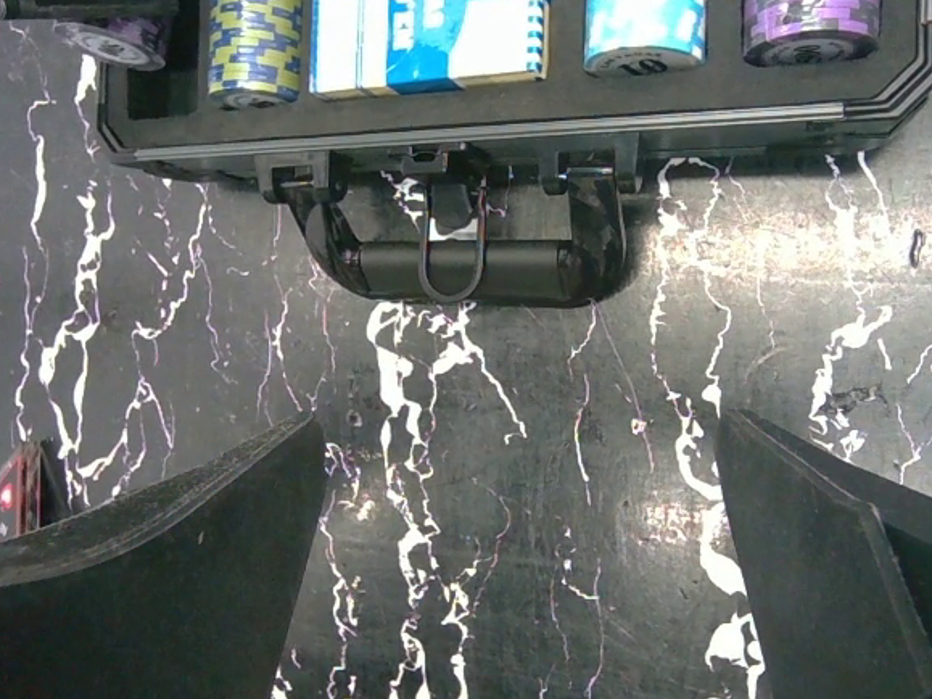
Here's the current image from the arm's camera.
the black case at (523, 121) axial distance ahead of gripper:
13 centimeters.
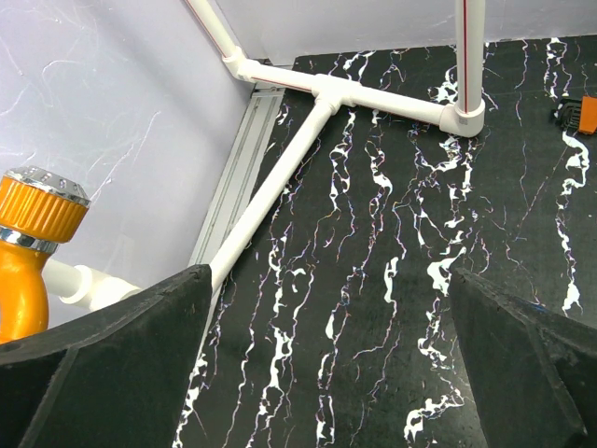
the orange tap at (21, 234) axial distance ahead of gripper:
3 centimeters.
